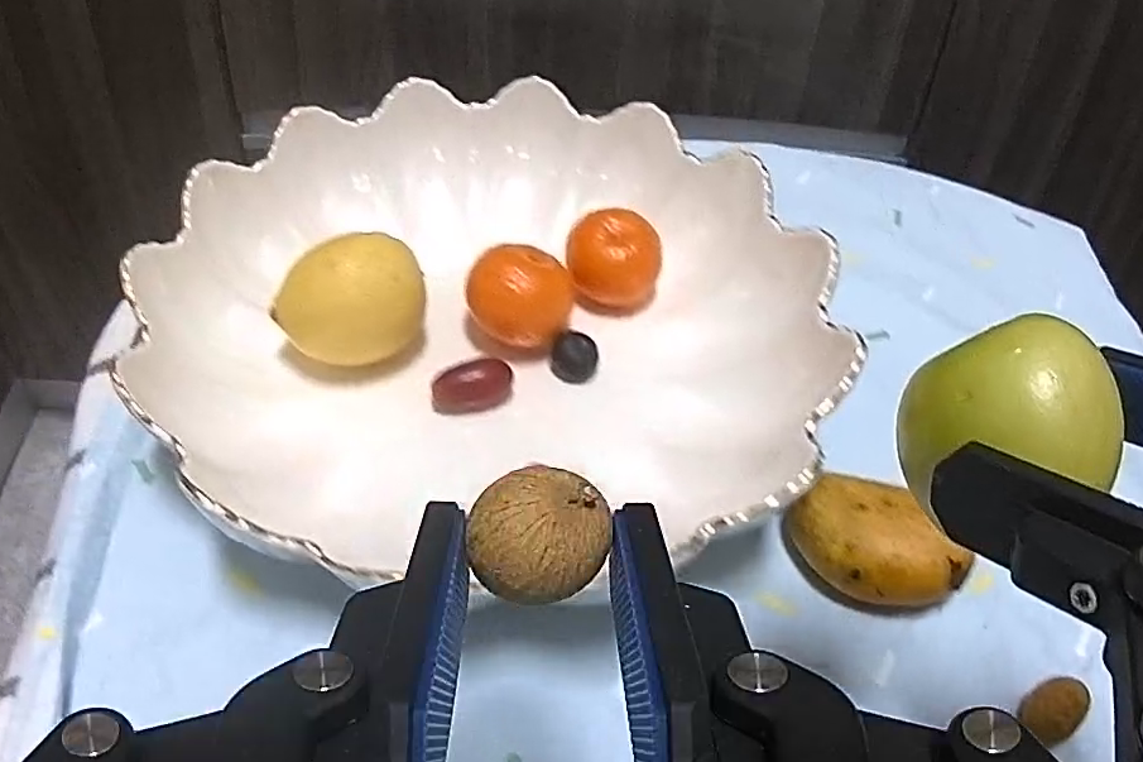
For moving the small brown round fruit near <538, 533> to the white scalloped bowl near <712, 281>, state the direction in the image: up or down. up
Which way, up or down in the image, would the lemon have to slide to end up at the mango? down
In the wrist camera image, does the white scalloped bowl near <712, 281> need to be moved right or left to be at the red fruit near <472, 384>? left
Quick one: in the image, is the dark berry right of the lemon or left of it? right
